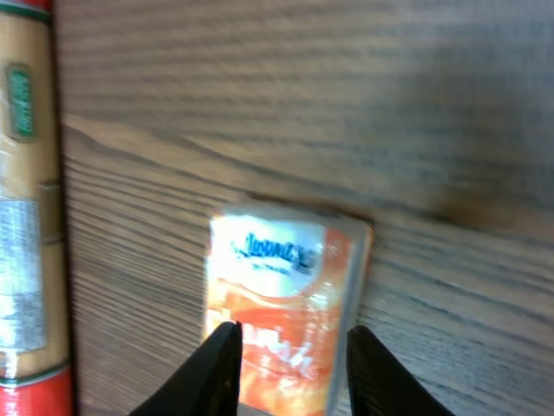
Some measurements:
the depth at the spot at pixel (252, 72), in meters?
Approximately 0.138 m

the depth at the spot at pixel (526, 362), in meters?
Approximately 0.118 m

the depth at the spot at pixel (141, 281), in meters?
Approximately 0.186 m

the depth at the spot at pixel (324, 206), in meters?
Approximately 0.137 m

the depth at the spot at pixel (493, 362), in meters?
Approximately 0.122 m

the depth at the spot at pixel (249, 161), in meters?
Approximately 0.146 m

